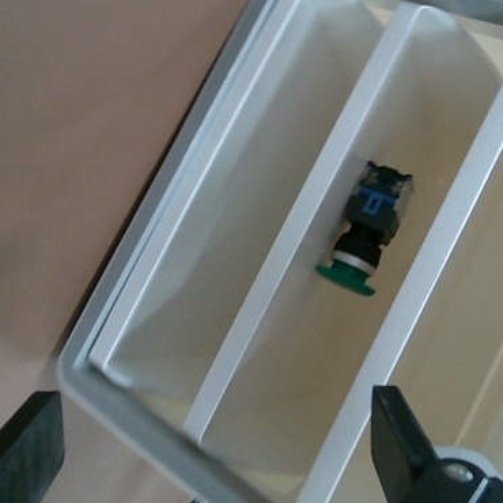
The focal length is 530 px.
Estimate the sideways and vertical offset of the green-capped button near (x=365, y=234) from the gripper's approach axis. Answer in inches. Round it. right by 3, up by 1
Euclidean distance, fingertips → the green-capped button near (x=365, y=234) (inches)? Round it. 7
